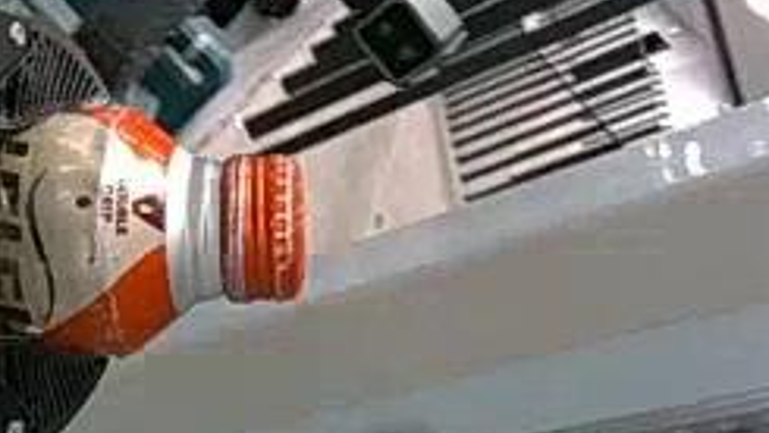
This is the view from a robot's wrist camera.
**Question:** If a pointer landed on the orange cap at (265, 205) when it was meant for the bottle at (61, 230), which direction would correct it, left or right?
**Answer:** left

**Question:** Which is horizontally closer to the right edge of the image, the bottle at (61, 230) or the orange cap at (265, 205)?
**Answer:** the orange cap

